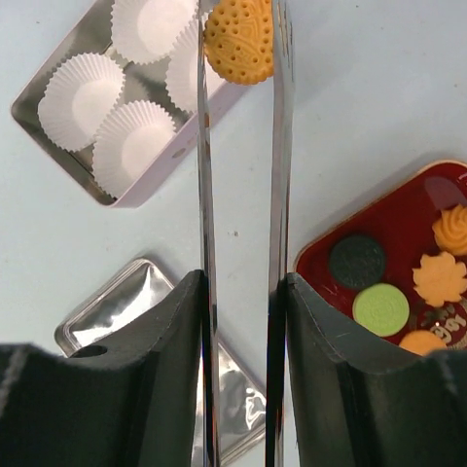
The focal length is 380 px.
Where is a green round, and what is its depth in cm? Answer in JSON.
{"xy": [380, 308], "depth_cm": 31.1}
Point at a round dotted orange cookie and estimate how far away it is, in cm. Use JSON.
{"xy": [239, 26], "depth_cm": 20.1}
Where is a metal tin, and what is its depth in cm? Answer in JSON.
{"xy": [140, 286], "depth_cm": 33.8}
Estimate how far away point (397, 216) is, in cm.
31.3
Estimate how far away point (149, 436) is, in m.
0.068
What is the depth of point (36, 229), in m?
0.347
